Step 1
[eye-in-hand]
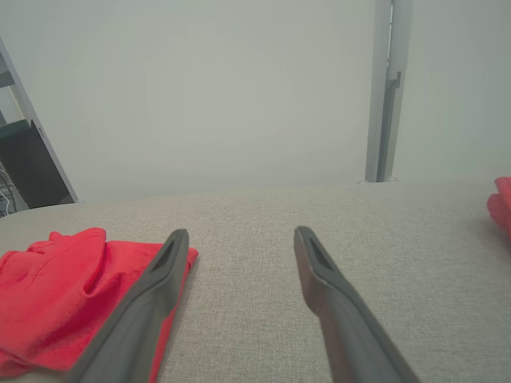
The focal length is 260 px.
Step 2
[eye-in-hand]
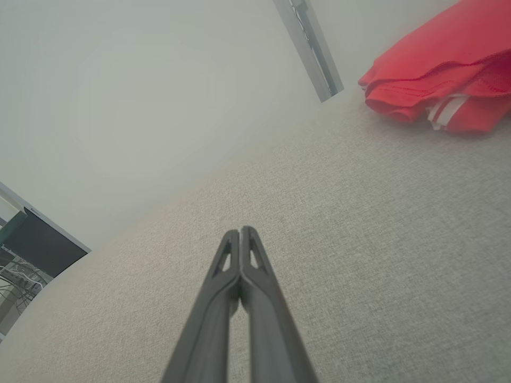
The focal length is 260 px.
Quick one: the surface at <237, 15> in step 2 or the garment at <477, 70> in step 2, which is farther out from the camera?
surface at <237, 15> in step 2
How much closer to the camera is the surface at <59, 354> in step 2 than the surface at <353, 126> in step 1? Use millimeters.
375
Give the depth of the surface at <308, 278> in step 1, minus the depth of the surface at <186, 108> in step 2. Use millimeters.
-640
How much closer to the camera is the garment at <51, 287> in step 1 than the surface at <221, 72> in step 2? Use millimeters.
490
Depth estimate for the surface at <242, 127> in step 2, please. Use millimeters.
761
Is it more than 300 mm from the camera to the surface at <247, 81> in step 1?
yes
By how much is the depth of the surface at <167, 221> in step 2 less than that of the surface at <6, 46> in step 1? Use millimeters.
259
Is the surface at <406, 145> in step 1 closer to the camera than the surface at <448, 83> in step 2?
no
